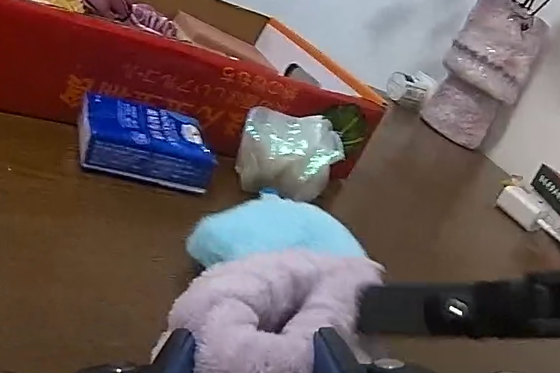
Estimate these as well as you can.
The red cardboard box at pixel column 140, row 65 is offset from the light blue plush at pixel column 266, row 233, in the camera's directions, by 0.074 m to the left, 0.096 m up and 0.068 m forward.
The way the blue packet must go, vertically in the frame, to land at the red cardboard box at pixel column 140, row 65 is up.
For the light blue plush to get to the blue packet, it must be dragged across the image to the left.
